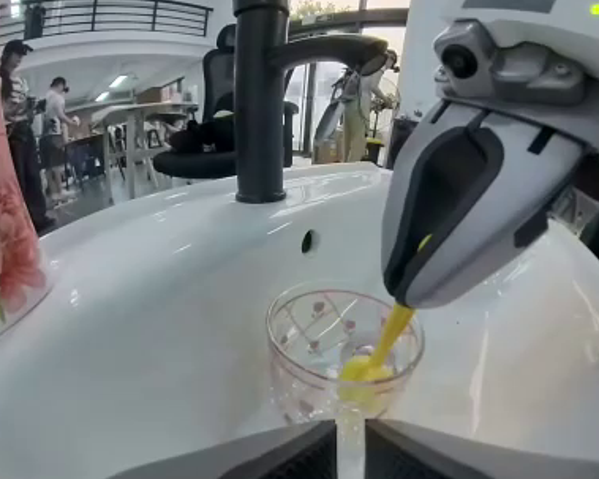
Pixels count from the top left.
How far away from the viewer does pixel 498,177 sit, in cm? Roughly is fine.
Around 8 cm.
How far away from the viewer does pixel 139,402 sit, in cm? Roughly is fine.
Around 9 cm.
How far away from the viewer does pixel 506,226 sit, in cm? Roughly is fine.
Around 7 cm.
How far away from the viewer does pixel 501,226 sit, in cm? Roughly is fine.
Around 7 cm.
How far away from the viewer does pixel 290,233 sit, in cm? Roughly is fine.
Around 19 cm.
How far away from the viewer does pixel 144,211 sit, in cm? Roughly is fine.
Around 19 cm.
